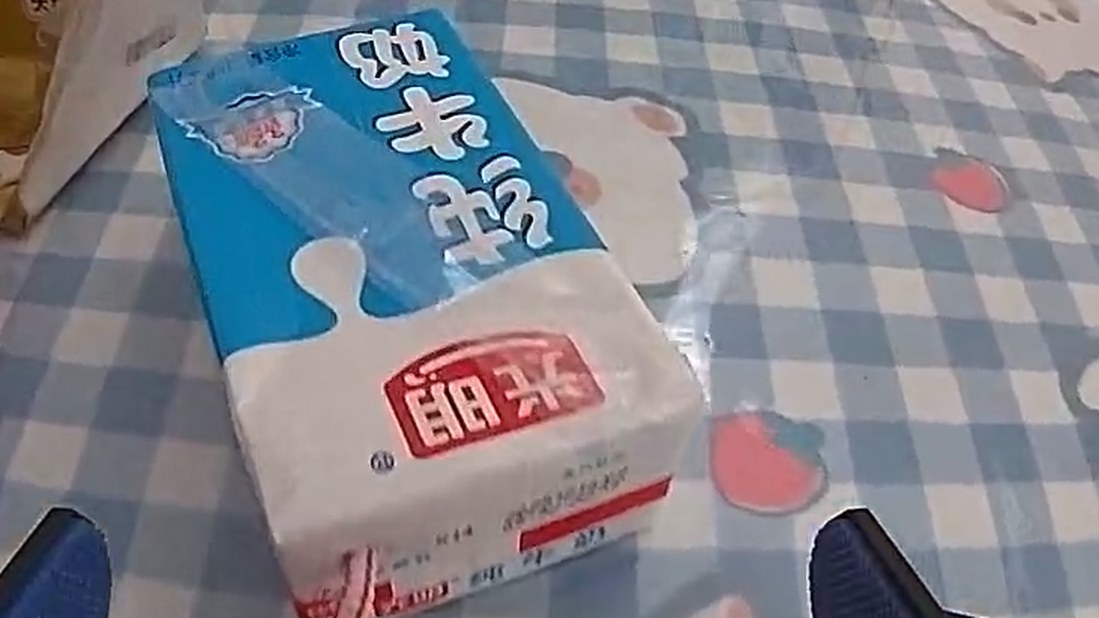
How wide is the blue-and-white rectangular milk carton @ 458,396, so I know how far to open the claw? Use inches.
about 2.4 inches
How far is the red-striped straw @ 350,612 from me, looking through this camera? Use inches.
about 4.7 inches
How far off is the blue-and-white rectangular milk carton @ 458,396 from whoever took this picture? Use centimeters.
about 12.9 centimeters
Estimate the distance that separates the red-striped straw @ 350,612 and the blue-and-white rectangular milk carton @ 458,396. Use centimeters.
about 3.4 centimeters
